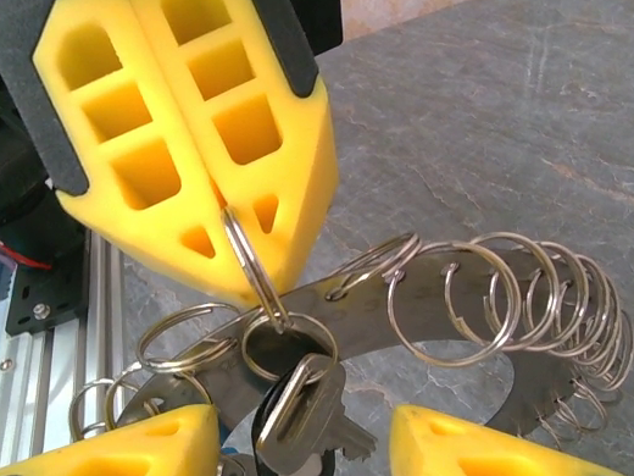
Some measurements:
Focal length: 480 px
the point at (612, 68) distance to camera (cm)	51
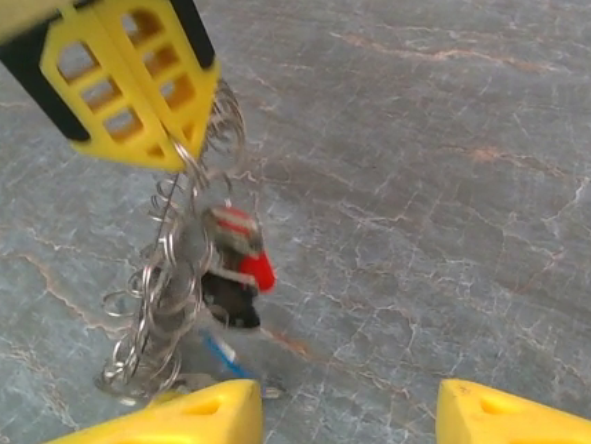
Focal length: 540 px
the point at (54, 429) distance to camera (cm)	27
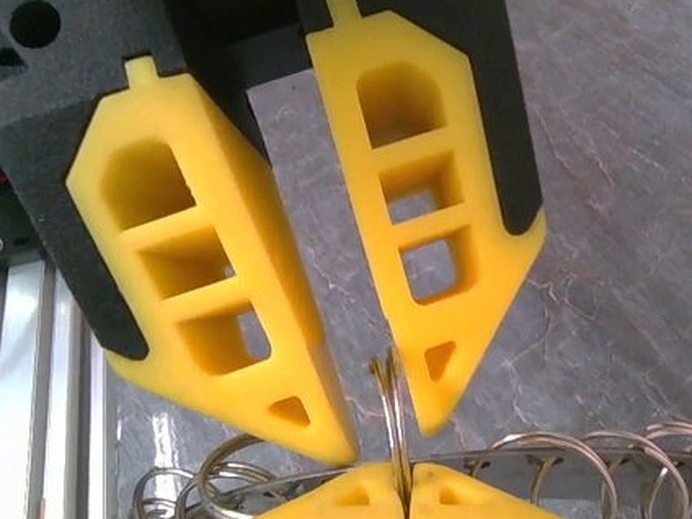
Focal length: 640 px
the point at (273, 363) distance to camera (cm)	9
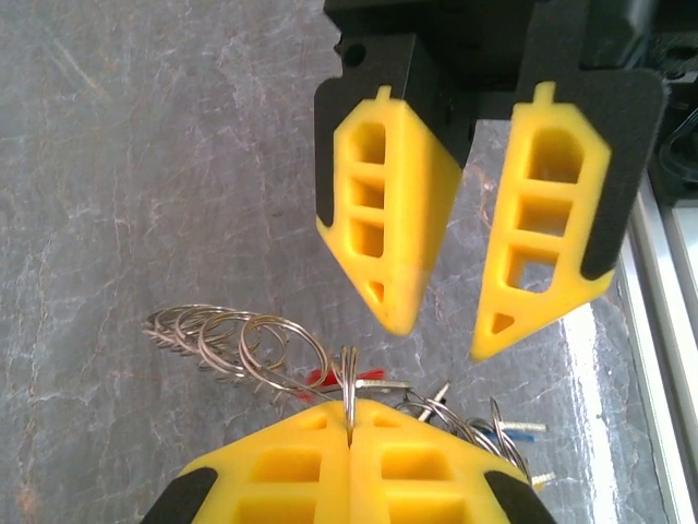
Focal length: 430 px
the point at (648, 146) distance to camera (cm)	8
